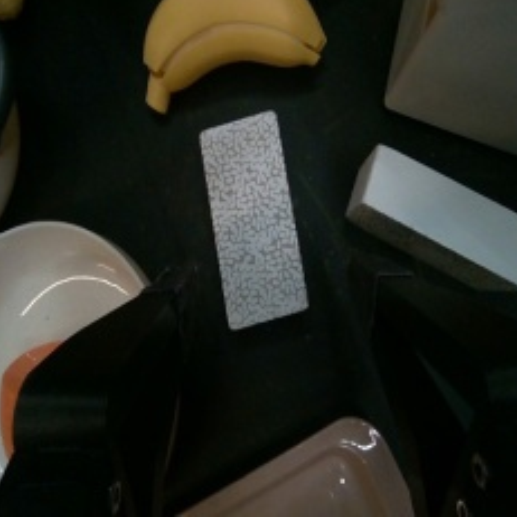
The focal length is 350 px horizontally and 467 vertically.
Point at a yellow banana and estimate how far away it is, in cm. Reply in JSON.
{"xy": [238, 30], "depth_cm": 16.7}
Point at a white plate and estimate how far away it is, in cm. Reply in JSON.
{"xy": [48, 303], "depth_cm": 17.9}
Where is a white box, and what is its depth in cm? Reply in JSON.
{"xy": [450, 213], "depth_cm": 14.3}
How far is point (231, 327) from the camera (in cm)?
15.8
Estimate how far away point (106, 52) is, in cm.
20.4
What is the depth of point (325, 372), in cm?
17.1
